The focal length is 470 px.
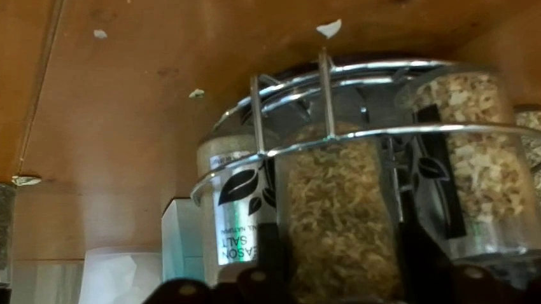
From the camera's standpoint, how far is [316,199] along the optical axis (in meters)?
0.155

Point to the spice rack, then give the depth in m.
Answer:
(421, 129), 0.176 m

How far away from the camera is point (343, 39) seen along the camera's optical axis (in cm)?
19.1

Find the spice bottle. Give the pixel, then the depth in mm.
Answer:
[338, 222], 148 mm

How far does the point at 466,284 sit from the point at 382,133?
0.227 ft

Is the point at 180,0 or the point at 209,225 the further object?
the point at 209,225

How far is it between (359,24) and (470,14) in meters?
0.041

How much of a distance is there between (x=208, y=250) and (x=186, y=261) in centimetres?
22.5

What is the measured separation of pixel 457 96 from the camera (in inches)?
7.31

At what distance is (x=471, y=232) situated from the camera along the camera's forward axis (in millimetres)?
170

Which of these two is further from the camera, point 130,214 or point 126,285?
point 126,285

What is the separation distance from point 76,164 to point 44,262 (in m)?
0.718

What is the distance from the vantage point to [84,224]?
22.34 inches

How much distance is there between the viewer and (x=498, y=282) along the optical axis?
11.9 centimetres

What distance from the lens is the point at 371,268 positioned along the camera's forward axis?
0.458 ft

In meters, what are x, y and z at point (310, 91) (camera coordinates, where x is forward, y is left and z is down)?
(0.198, -0.017, -0.025)

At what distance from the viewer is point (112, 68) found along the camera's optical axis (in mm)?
198

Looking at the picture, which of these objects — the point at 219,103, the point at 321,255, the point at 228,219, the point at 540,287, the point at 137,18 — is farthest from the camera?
the point at 219,103

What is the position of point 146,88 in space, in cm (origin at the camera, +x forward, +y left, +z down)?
(22.0, 5.9, -3.0)
